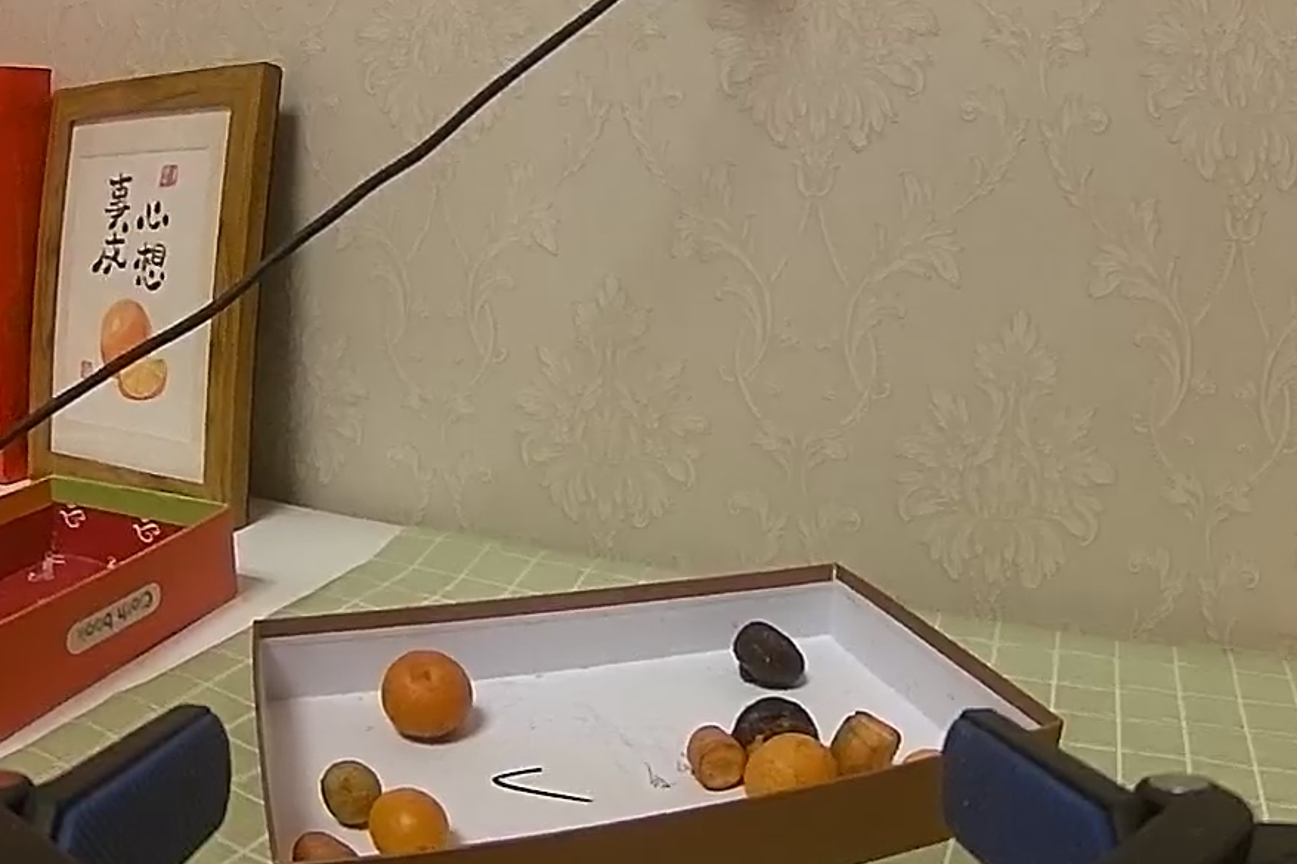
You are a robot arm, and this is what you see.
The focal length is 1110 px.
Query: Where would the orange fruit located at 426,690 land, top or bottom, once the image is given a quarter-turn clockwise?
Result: top
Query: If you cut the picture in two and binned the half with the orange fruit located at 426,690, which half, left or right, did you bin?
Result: left
